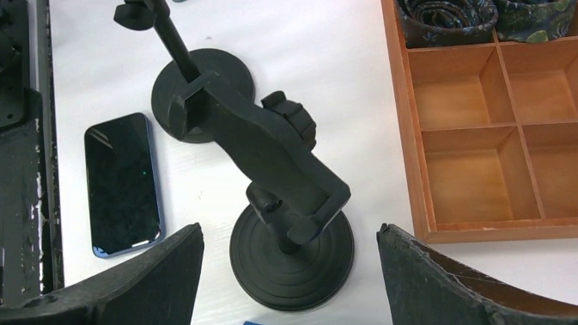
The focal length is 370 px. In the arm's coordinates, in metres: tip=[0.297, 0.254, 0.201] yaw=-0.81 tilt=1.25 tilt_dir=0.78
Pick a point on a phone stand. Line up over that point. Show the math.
Phone stand: at (280, 167)
Spot straight below the gripper: (290, 232)
Gap right in the picture ≈ -0.003 m
Gap up in the picture ≈ 0.023 m
Picture right, in the arm's axes = (cos(yaw), sin(yaw)) = (cos(-0.81), sin(-0.81)) = (0.689, -0.724)
Picture up, in the arm's axes = (-sin(yaw), cos(yaw)) = (0.724, 0.689)
Move = gap right × picture right + gap up × picture up = -0.003 × (0.689, -0.724) + 0.023 × (0.724, 0.689) = (0.015, 0.018) m
Goal = tip + move = (0.297, 0.254) + (0.015, 0.018) = (0.312, 0.272) m
Distance to move = √(0.015² + 0.018²) = 0.023 m
Already lined up (within 0.02 m)? 0.023 ≥ 0.02, so no
